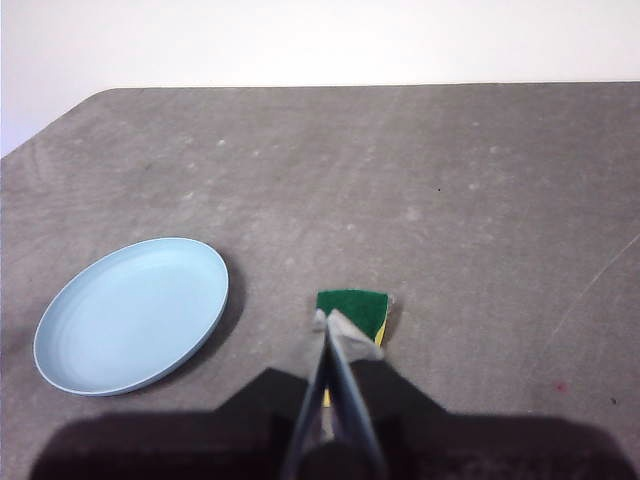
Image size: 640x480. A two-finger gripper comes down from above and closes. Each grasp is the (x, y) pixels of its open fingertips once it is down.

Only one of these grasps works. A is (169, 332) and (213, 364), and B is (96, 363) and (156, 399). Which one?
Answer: A

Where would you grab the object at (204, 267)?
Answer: [[120, 346], [130, 420]]

